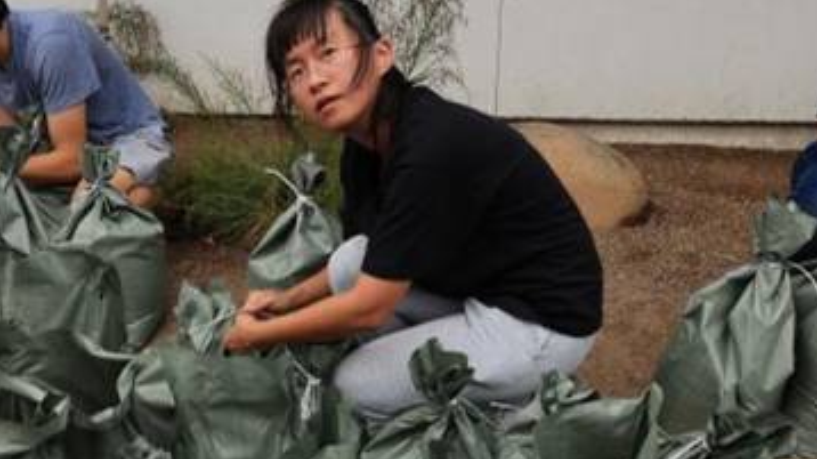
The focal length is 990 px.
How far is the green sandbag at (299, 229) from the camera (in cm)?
262.9
